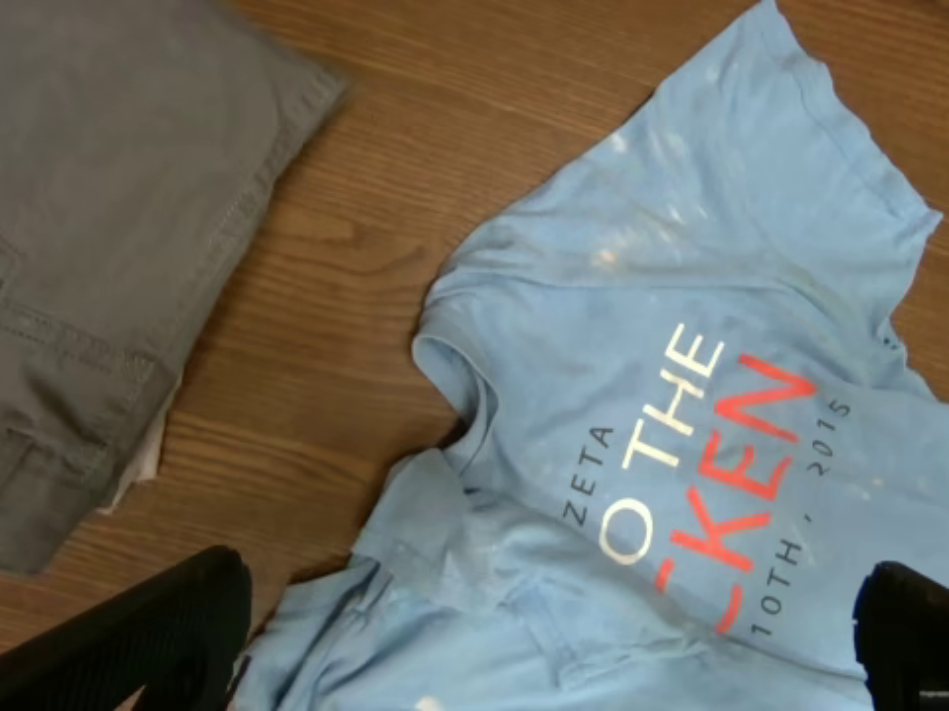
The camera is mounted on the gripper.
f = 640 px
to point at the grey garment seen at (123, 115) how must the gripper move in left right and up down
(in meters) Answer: left: 0.184 / up: 0.046
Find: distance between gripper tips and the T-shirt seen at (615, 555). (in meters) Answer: 0.298
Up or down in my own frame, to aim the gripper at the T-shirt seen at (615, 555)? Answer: down
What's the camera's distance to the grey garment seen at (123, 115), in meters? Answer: 0.269
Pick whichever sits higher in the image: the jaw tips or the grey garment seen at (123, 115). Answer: the grey garment seen at (123, 115)
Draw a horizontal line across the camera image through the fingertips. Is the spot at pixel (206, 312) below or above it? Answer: above
